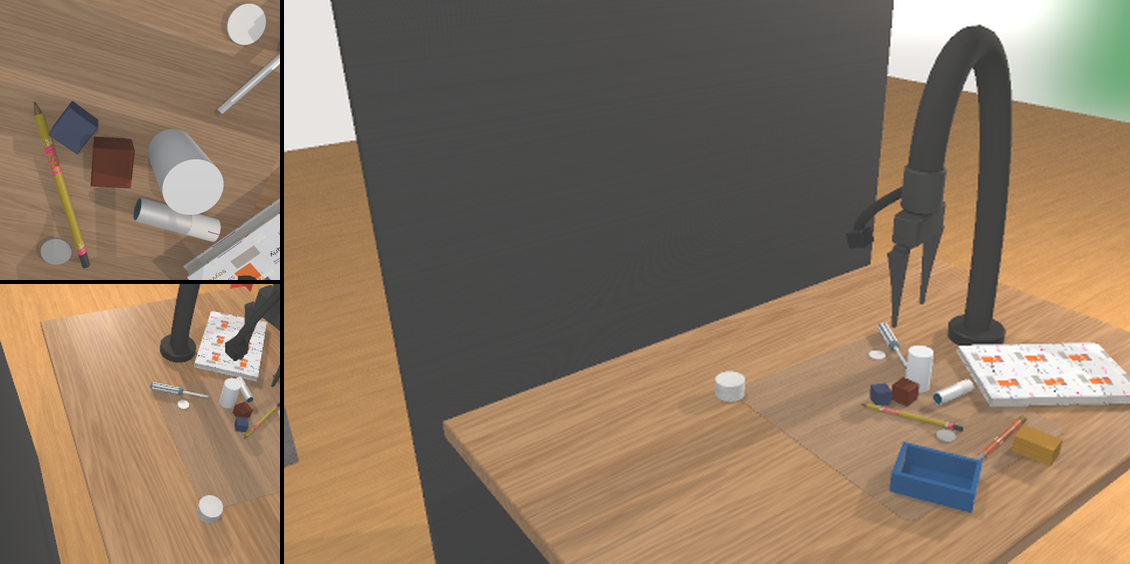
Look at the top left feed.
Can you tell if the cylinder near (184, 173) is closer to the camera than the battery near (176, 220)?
yes
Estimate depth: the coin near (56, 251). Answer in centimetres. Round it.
25 cm
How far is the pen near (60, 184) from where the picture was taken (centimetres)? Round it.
23 cm
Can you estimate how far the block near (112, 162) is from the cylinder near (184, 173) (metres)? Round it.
0.05 m
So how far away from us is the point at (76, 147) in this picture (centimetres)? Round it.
20 cm
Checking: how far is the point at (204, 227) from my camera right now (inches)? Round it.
9 in
